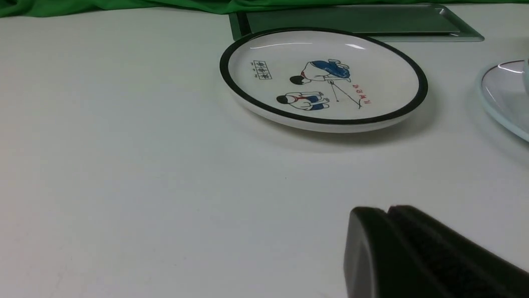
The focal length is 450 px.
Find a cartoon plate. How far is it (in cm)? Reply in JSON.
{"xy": [325, 80], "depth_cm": 44.9}
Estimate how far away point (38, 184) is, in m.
0.33
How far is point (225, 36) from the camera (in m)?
0.55
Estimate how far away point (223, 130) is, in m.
0.39
